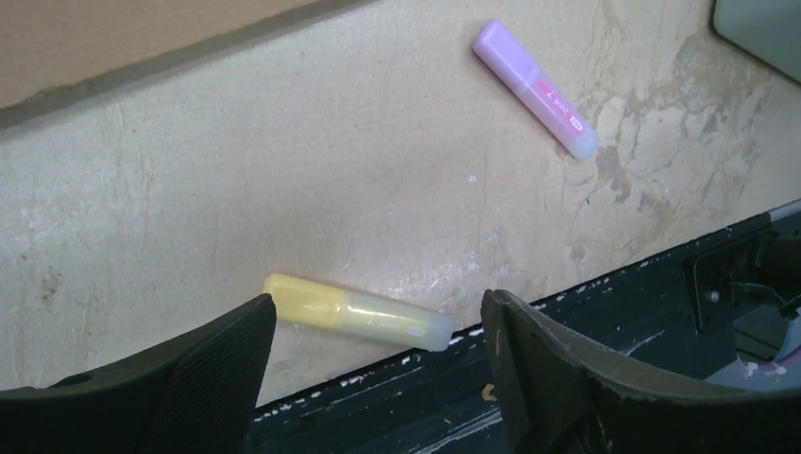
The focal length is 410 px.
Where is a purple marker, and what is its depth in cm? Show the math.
Location: (499, 49)
Edge pixels: (524, 103), (550, 81)
Span in the image = sqrt((550 - 524)^2 + (103 - 81)^2) = 34 px
Physical span ≈ 2.2 cm
Depth = focal length * physical span / span in the image = 410 * 2.2 / 34 = 26.5 cm
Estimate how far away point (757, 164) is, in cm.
38.3
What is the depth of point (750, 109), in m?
0.374
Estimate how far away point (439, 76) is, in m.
0.254
